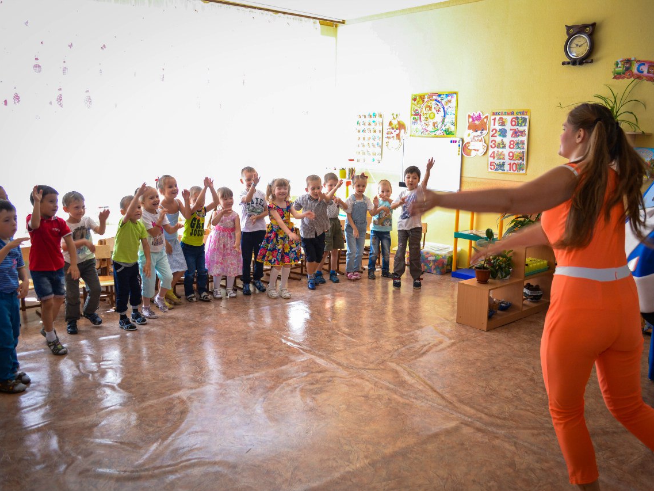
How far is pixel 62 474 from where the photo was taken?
2.54 meters

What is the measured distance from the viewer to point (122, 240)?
175 inches

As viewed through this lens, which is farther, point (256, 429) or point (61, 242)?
point (61, 242)

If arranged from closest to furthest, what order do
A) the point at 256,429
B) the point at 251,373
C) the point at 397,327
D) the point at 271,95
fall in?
the point at 256,429
the point at 251,373
the point at 397,327
the point at 271,95

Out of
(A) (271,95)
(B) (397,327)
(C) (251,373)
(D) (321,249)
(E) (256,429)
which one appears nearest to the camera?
(E) (256,429)

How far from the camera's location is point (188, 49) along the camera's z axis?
643 centimetres

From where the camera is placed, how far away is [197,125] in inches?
257

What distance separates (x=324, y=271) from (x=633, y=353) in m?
5.01

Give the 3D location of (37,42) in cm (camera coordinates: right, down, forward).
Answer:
(-282, -198, 530)

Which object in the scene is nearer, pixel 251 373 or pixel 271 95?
pixel 251 373

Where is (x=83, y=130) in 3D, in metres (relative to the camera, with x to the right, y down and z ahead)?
(-2.53, -1.19, 5.64)

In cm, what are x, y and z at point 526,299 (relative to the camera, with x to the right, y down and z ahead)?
(203, 55, 542)

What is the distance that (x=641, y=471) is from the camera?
258cm

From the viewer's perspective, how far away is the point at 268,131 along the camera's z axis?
24.1 feet

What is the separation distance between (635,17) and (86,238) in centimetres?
542

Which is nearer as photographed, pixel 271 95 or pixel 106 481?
pixel 106 481

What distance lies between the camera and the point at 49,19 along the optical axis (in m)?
5.35

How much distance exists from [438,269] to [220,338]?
3.28 meters

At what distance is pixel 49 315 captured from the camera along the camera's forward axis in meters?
3.96

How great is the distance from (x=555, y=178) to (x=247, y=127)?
5720 mm

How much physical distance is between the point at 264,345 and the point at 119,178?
2915 millimetres

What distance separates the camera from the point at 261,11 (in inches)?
282

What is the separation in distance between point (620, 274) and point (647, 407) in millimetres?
570
